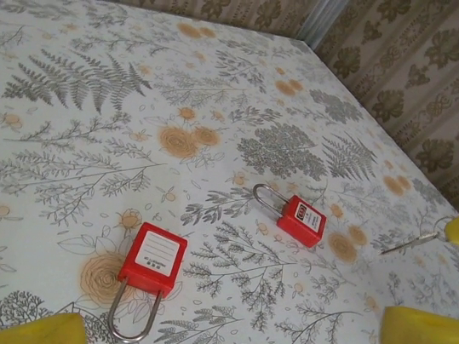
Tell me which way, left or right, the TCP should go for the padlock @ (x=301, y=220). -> Right, I think.
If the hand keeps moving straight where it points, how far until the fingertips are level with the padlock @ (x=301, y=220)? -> The padlock @ (x=301, y=220) is 23.3 centimetres ahead.
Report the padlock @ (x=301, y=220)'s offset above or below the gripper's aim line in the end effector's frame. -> Move 9.3 centimetres down.
